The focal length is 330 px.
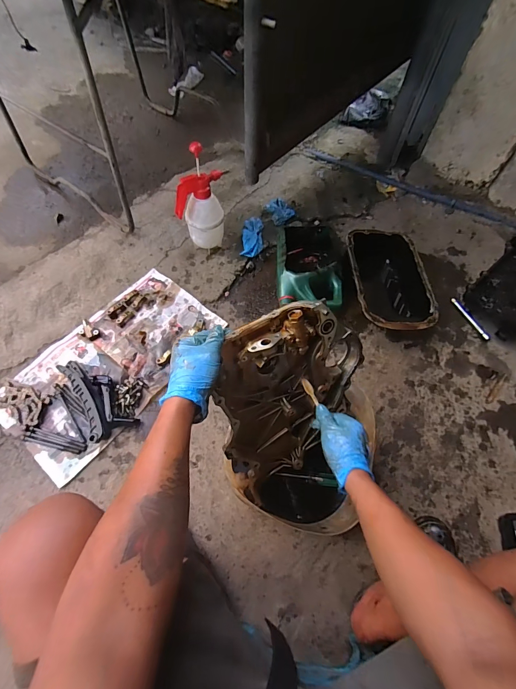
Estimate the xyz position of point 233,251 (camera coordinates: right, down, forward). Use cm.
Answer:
(-8.2, -31.3, 110.9)

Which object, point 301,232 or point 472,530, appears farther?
point 301,232

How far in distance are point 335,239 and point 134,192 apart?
76.4 cm

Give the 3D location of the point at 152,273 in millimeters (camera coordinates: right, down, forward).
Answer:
(-331, -223, 1037)

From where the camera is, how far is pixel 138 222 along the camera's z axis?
1.12 metres

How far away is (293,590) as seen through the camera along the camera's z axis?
0.66 meters

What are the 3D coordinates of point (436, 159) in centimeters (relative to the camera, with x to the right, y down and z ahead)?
(63.2, -65.7, 117.3)

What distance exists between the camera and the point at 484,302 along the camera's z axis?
925 millimetres

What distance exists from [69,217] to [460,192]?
4.514 feet

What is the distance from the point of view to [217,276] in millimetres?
1050

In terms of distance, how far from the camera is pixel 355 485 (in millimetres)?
468

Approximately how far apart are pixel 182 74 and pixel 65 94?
0.53 m

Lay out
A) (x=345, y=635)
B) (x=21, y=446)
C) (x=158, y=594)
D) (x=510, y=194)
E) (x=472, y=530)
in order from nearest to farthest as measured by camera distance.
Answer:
(x=158, y=594)
(x=345, y=635)
(x=472, y=530)
(x=21, y=446)
(x=510, y=194)

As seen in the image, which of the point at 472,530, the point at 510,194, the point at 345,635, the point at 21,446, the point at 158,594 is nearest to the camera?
the point at 158,594

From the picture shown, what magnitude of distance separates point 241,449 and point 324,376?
207 millimetres

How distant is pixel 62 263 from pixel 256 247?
0.61m

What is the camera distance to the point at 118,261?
1.04 metres

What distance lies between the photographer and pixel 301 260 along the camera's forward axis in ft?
3.52

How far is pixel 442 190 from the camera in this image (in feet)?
3.90

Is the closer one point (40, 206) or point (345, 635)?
point (345, 635)

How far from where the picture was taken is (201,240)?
3.386 ft

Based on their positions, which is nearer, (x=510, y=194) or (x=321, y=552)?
(x=321, y=552)

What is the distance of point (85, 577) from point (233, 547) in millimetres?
498
